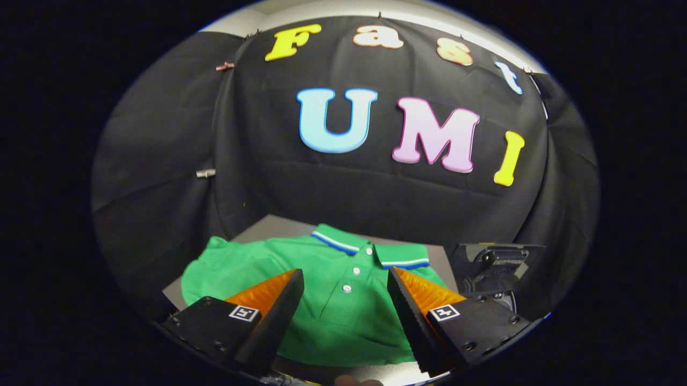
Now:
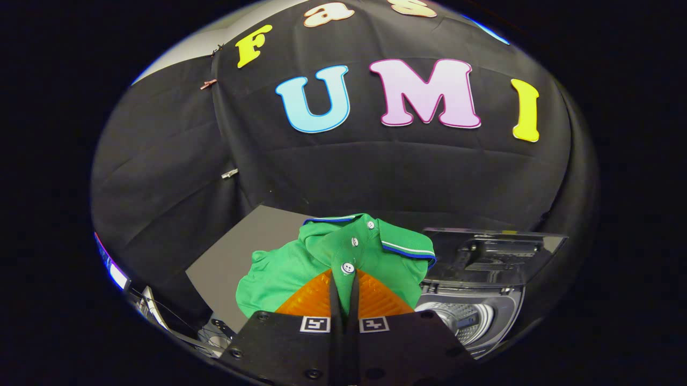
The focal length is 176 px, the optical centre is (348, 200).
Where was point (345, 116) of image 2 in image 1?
[360, 142]
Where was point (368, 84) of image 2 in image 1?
[390, 116]
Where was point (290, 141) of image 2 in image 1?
[290, 153]
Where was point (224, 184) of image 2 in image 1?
[196, 184]
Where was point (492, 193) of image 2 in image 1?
[469, 227]
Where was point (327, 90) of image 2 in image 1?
[351, 112]
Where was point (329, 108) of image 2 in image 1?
[347, 130]
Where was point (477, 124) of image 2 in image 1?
[469, 169]
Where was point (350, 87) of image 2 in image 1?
[374, 114]
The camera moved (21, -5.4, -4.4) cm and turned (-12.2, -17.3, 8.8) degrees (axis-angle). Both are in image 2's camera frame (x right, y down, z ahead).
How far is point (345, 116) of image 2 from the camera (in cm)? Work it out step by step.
In image 1: (360, 142)
Lens distortion: too large to triangulate
Depth ≈ 65.5 cm
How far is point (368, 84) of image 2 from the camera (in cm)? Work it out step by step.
In image 1: (390, 116)
Lens distortion: too large to triangulate
Depth ≈ 53.3 cm
